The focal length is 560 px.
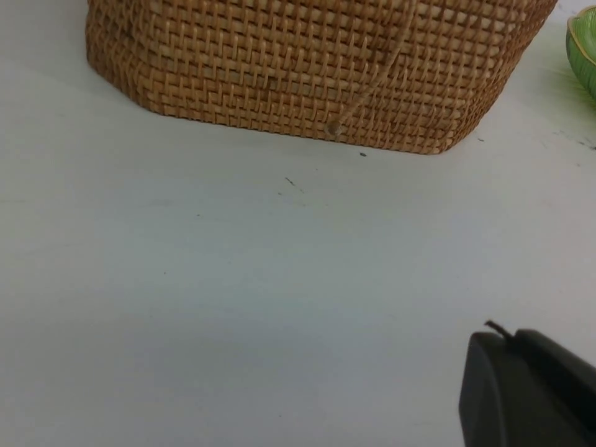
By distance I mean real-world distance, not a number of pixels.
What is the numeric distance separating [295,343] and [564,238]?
0.218 meters

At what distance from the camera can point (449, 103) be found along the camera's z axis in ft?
1.083

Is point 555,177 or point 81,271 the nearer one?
point 81,271

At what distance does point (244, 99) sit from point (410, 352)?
0.535 ft

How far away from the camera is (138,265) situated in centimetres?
24.4

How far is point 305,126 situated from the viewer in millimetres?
337

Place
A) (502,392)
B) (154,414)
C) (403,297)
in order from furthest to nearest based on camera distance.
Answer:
(403,297), (154,414), (502,392)

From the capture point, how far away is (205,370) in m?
0.218

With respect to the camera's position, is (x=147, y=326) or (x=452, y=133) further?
(x=452, y=133)

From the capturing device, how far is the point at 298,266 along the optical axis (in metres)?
0.274

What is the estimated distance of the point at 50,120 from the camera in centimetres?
29.1

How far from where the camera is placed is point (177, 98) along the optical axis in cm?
31.1

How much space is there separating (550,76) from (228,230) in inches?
17.22

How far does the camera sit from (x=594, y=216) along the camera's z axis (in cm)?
40.0

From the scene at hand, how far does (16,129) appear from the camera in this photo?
27.9 centimetres

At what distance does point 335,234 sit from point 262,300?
66mm

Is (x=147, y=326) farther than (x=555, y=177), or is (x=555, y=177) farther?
(x=555, y=177)

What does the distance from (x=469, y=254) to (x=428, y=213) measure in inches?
1.37

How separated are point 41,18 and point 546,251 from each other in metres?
0.349

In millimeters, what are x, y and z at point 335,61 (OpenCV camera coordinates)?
(20, -88, 305)

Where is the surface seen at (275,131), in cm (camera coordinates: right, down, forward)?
(-1.3, -5.5, 33.8)

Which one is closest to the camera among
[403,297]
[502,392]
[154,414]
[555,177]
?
[502,392]

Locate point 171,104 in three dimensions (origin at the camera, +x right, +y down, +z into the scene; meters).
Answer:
(-0.071, -0.067, 0.314)
